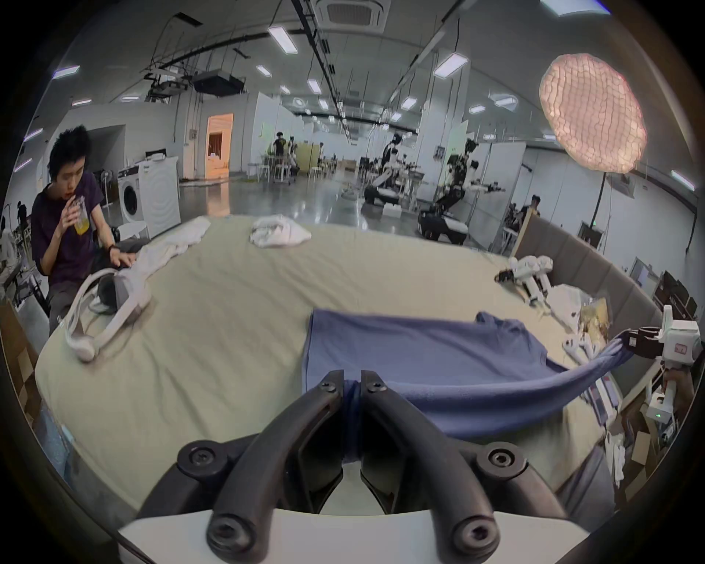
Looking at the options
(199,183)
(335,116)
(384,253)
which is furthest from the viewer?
(335,116)

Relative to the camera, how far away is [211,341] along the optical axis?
34.0 centimetres

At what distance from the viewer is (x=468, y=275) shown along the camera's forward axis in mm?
794

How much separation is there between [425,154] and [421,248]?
5.293 metres

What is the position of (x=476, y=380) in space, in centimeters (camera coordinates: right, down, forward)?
(26.3, 20.7, 36.0)

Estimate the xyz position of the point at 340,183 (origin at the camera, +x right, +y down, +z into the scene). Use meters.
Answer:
(-0.350, -2.904, 5.652)

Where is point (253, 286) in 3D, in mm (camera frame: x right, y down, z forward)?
(-259, 12, 506)

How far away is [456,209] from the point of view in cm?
372.3

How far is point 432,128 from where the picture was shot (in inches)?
172.84

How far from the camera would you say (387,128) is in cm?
553.4

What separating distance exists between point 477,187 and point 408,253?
214.1 cm

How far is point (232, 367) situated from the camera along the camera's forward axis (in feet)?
1.012

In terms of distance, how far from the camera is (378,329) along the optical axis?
1.479ft

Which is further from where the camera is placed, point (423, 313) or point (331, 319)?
point (423, 313)

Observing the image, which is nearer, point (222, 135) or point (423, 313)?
point (423, 313)

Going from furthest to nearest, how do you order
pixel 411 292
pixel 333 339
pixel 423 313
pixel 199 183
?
pixel 199 183
pixel 411 292
pixel 423 313
pixel 333 339

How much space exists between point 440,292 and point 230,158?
7.418 m

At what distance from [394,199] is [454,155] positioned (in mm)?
1615

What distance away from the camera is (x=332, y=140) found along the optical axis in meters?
5.747

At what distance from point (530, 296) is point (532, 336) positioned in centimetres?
33.7

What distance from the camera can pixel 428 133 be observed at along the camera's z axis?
14.689 ft

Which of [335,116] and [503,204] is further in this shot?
[335,116]

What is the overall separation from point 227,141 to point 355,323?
25.046 feet
